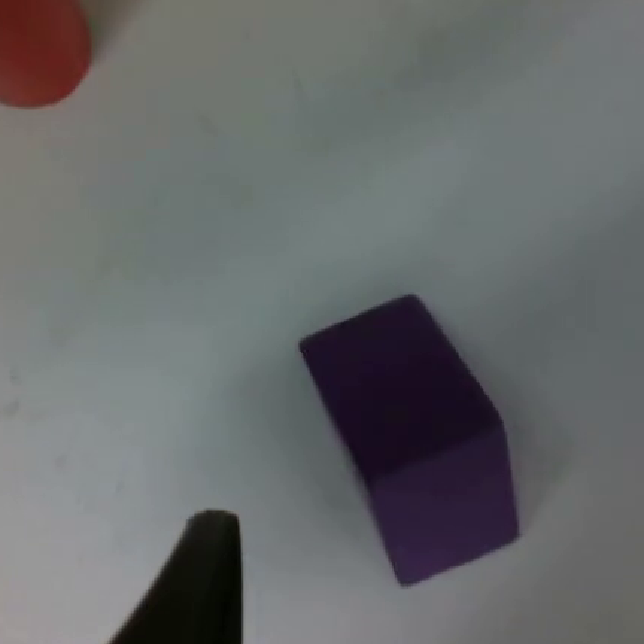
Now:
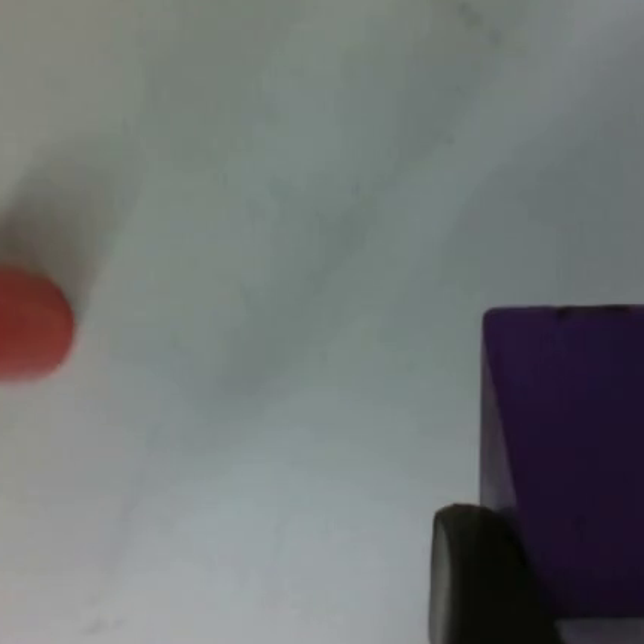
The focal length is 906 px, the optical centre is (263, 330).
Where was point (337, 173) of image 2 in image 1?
out of view
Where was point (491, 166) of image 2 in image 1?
[629, 16]
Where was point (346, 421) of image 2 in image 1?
[370, 259]
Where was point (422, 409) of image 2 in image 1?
[462, 272]
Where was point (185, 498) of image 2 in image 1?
[156, 291]
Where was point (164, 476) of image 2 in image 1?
[139, 257]
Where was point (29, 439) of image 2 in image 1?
out of view
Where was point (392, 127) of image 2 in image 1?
out of view
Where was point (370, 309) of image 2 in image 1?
[439, 138]
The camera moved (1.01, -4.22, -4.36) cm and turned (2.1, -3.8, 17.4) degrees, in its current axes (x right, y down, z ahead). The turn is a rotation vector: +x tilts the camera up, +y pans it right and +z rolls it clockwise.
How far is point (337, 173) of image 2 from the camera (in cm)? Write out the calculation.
In image 1: out of view, so can't triangulate
Estimated depth ≈ 25.0 cm
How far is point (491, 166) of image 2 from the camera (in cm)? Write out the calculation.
In image 1: (629, 16)
Lens distortion: small
Without the rotation = (629, 16) rotated by (-2.1, 3.8, -17.4) degrees = (586, -60)
Disparity in y = -60 − 166 = -226 px
Pixels from centre = -60 − 330 = -390 px
Depth = (focal length × move down − pixels from centre × move ahead) ÷ disparity = (906 × (-4.22) − (-390) × (-4.36)) ÷ (-226) = (-3823.32 − 1700.4) ÷ (-226) = -5523.72 ÷ (-226) = 24.4 cm
